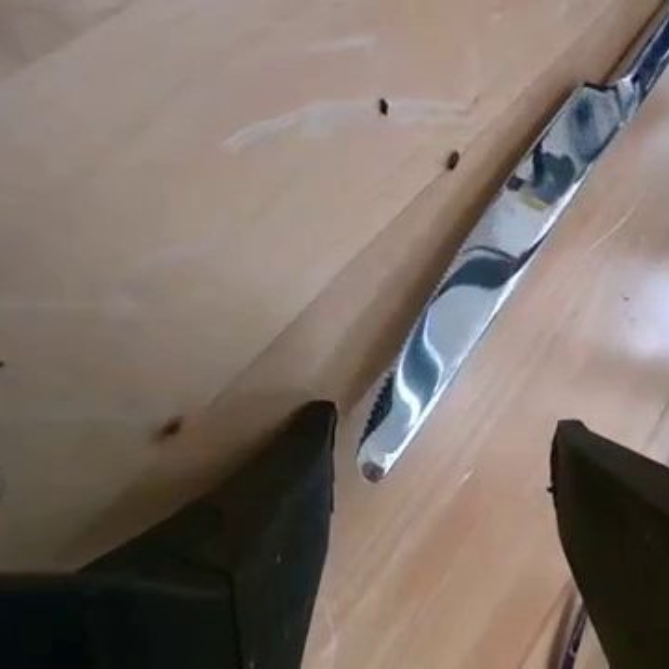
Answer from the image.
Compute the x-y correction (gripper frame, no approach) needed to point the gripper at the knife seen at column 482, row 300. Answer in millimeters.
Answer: The sideways and vertical offset from the gripper's axis to the knife seen at column 482, row 300 is 9 mm right and 22 mm up.
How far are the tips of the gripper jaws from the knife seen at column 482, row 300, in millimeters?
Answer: The fingertips are 31 mm from the knife seen at column 482, row 300.
